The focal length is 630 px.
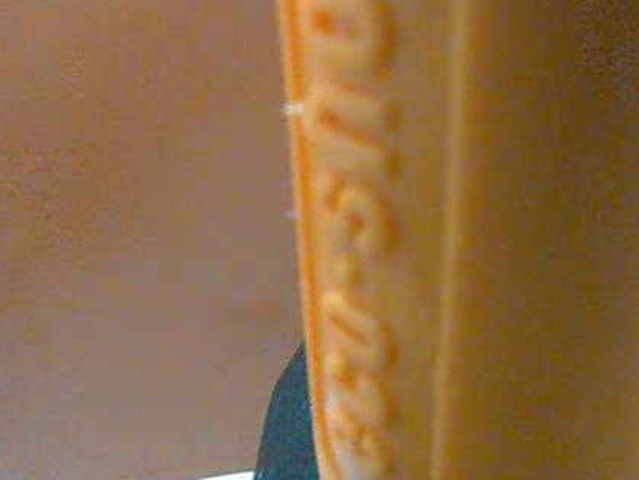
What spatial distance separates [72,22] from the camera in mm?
669

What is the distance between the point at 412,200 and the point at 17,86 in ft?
2.479

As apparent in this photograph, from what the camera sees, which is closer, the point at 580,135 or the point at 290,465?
the point at 580,135

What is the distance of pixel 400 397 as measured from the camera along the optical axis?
0.212 ft

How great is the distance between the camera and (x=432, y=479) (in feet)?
0.216

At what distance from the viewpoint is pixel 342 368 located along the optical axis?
0.226 feet

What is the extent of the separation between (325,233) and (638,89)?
0.108 ft

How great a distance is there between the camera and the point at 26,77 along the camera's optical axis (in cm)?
70.4

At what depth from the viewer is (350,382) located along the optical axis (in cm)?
6.9

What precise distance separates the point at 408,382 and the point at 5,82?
2.483 ft

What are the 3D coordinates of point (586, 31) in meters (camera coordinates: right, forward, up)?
(0.019, 0.043, 0.015)

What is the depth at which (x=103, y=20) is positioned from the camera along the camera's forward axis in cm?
66.7

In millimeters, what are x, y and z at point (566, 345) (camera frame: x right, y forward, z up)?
(22, 55, -10)

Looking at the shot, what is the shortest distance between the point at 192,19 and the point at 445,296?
66.9 cm

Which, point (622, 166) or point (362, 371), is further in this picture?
point (362, 371)

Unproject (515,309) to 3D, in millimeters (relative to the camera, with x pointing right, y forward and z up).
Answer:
(18, 54, -6)

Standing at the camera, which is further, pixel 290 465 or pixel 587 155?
pixel 290 465

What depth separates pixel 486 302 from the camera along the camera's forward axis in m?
0.055

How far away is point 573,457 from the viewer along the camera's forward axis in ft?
0.197

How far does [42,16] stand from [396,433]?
713mm
